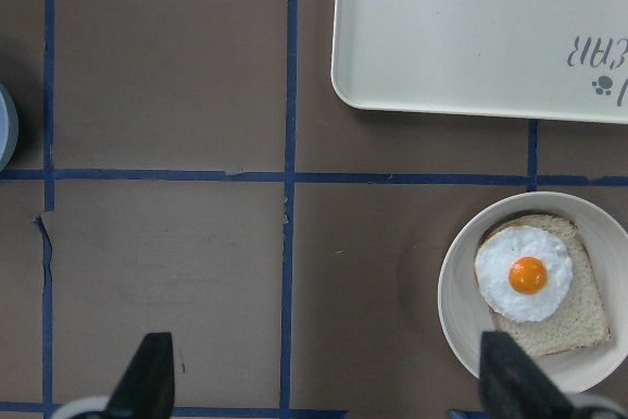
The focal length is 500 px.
vertical gripper-frame offset to the plate seen at (x=578, y=369)? Answer in a sentence. Answer: Offset is 7.0 inches down.
Estimate the distance from the fingertips to the fried egg. Tell me briefly. Answer: roughly 14.9 inches
Please find the distance between the bread and the gripper's fingertips. Tell me briefly. Answer: My estimate: 17.0 inches.
left/right distance from the fingertips to the plate seen at (x=578, y=369)
Tell me briefly. Answer: 10.7 inches to the right.
